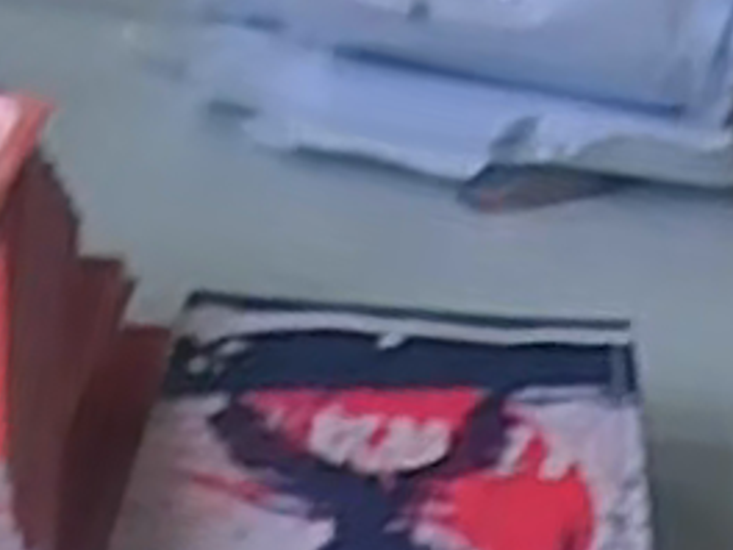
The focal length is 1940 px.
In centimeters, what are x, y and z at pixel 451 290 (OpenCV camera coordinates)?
(3.2, 0.6, 73.5)

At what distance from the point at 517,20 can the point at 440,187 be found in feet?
0.254

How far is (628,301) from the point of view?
73.8 centimetres

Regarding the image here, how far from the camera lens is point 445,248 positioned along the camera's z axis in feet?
2.485

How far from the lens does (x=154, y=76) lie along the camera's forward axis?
0.860 m

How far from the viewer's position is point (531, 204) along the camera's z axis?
803mm

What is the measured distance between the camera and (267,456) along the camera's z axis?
56.7 cm

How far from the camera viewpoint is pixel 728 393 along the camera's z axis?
68.5 cm

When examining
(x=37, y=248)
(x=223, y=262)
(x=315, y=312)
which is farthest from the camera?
(x=223, y=262)

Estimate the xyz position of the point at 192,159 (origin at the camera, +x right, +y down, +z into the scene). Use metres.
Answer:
(-0.071, -0.047, 0.795)

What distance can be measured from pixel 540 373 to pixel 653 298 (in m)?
0.140

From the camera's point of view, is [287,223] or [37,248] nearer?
[37,248]

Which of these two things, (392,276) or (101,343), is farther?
(392,276)

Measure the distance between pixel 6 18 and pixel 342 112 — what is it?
22.0cm

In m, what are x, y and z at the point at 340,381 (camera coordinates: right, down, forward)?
(-0.008, 0.033, 0.607)

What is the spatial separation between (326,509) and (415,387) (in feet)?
0.225

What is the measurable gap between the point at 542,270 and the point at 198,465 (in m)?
0.232

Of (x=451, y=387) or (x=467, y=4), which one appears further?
(x=467, y=4)

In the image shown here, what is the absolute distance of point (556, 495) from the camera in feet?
1.837

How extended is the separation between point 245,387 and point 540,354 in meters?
0.096

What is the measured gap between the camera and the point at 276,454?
0.568 meters

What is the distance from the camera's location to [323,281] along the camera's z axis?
2.413 ft

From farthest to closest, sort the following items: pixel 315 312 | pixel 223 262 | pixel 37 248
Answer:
pixel 223 262 → pixel 315 312 → pixel 37 248
